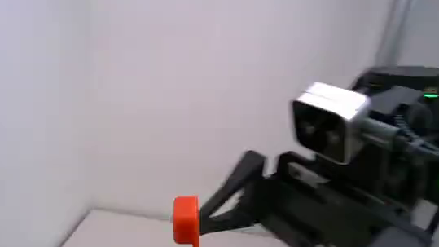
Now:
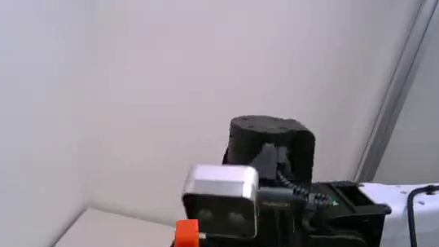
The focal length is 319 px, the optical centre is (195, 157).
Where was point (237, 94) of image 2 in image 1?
[228, 90]
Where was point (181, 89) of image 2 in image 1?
[173, 89]
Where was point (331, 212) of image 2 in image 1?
moved
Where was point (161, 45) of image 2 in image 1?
[152, 48]
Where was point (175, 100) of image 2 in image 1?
[169, 100]
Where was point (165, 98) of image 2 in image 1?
[159, 98]
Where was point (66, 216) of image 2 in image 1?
[71, 218]
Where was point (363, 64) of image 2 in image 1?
[348, 54]
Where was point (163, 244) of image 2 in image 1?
[166, 240]
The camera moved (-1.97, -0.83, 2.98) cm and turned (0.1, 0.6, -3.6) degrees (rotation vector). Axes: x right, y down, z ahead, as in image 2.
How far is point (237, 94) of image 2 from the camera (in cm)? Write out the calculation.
Same point in image 1: (228, 90)
Lens distortion: small
Corrected for the turn = (228, 90) rotated by (-0.1, -0.6, 3.6) degrees = (229, 93)
Parallax in x = 229 - 237 = -8 px, too small to triangulate
Depth ~ 86.4 cm
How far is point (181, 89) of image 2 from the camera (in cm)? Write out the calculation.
Same point in image 1: (173, 89)
Lens distortion: small
Corrected for the turn = (173, 89) rotated by (-0.1, -0.6, 3.6) degrees = (174, 88)
Parallax in x = 174 - 181 = -7 px, too small to triangulate
Depth ~ 87.6 cm
